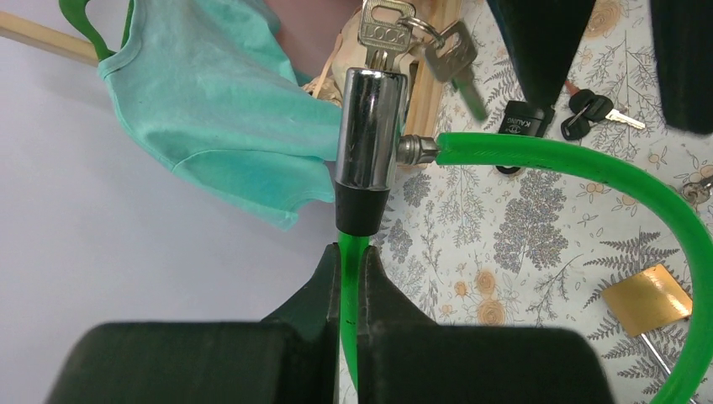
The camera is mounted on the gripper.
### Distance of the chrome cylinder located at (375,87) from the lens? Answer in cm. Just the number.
11.4

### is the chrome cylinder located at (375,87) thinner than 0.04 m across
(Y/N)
Y

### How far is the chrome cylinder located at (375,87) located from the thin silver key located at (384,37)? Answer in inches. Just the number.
0.8

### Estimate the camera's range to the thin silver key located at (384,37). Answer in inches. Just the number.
4.7

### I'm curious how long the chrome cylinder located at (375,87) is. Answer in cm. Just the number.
3.9

